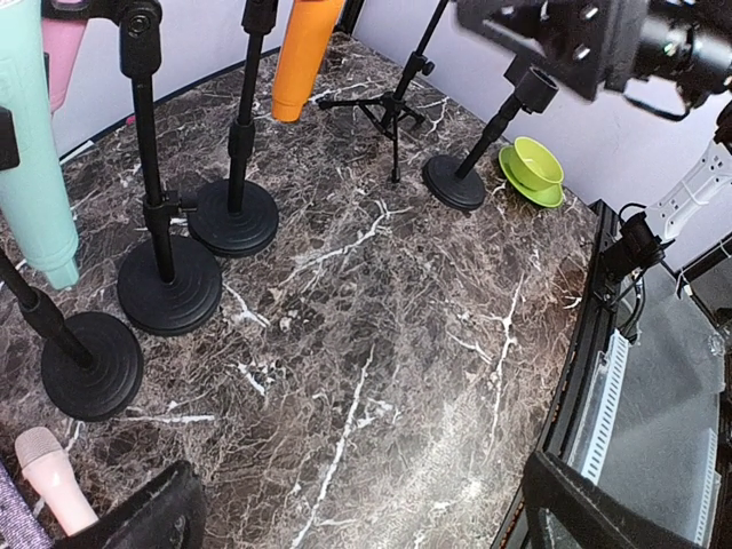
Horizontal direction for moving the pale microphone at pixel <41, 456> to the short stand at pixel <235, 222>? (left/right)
right
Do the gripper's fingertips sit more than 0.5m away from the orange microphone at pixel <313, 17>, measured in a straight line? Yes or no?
no
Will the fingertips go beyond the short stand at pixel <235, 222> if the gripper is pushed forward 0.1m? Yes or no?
no
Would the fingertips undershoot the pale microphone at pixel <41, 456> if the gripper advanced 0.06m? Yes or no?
yes
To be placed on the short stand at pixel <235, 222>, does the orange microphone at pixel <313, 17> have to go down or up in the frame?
down
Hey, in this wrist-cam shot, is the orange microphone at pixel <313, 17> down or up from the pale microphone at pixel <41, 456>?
up
